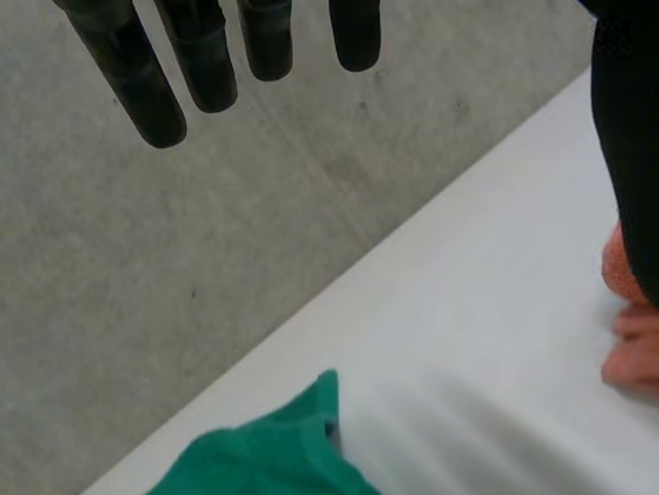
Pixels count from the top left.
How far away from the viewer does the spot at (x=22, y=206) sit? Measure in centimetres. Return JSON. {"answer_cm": 60.5}
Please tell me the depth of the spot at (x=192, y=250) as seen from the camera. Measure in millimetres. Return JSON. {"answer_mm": 654}
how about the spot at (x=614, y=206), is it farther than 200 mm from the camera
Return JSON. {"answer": true}
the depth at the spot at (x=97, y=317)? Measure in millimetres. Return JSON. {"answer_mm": 636}
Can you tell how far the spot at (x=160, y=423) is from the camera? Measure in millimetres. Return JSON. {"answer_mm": 666}
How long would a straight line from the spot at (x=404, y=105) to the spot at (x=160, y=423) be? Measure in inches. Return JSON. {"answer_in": 19.7}
